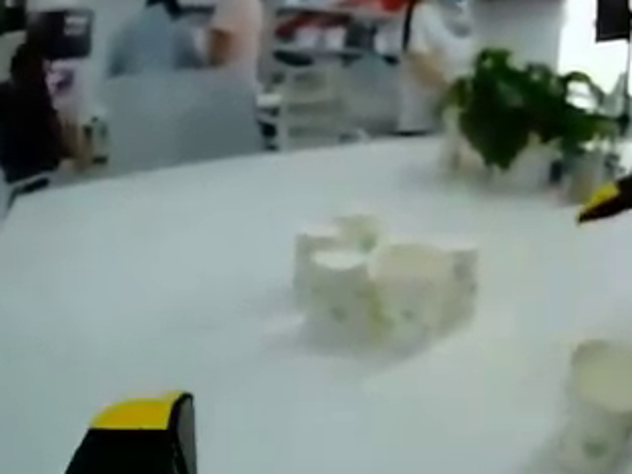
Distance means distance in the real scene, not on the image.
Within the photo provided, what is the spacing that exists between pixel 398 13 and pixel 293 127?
134.83 inches

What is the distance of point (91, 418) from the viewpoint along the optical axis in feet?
1.048

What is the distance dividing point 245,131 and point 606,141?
98.7 cm

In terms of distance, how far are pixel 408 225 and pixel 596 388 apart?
501 millimetres

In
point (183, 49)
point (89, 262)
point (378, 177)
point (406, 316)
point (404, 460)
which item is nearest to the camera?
point (404, 460)

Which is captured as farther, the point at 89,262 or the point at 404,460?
the point at 89,262

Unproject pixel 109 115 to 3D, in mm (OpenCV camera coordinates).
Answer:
(-604, -320, 1074)

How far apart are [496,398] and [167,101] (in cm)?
113.2

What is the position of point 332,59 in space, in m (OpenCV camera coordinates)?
(0.125, -2.205, 5.037)

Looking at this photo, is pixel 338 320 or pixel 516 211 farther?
pixel 516 211

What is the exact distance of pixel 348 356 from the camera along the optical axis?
39.9 centimetres

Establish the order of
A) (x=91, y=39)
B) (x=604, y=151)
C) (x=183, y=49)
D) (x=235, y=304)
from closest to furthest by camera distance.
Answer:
(x=235, y=304)
(x=604, y=151)
(x=183, y=49)
(x=91, y=39)

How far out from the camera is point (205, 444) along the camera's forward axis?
11.89 inches

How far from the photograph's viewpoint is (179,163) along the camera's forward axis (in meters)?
1.168

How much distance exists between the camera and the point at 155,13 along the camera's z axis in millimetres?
2159

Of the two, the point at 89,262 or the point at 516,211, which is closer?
the point at 89,262

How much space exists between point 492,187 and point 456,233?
30.5 centimetres

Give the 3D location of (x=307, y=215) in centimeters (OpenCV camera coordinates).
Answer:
(-1.5, -3.7, 76.8)

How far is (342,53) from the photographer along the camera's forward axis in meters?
5.043

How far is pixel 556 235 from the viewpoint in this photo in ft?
2.063

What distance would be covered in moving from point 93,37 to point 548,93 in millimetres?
3092

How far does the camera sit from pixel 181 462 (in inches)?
3.54

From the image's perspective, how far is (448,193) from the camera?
0.865m
